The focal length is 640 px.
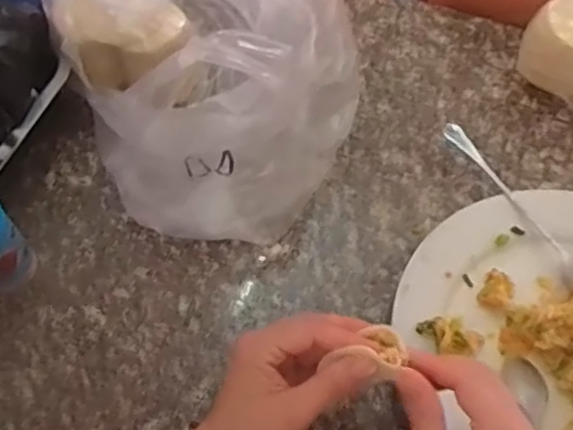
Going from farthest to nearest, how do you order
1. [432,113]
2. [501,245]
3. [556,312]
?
[432,113], [501,245], [556,312]

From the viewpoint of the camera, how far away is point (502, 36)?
24.83 inches

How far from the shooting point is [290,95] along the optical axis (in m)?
0.501

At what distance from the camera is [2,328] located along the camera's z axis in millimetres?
494

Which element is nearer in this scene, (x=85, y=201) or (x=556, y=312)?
(x=556, y=312)

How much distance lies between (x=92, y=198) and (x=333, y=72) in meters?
0.231

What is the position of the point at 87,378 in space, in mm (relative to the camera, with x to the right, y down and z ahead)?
(-151, 124, 475)

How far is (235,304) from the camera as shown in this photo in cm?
50.5

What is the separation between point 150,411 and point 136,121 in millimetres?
211

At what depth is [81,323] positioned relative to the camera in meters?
0.492

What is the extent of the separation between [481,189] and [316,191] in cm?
13.7

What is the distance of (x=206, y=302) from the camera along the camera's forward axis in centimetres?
50.4

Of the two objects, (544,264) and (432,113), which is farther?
(432,113)

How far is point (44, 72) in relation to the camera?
1.809 ft

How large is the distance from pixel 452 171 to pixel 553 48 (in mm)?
126

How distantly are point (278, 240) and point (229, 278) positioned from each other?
0.052m

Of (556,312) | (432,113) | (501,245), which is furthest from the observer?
(432,113)

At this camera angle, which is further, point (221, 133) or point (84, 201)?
point (84, 201)

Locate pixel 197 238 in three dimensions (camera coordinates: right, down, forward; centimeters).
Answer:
(-7.2, 1.9, 50.8)

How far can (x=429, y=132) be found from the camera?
58.0 centimetres

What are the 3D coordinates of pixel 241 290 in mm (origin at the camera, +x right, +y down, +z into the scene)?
(-37, 60, 512)

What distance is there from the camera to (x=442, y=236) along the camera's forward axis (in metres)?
0.505

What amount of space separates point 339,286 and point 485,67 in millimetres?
260
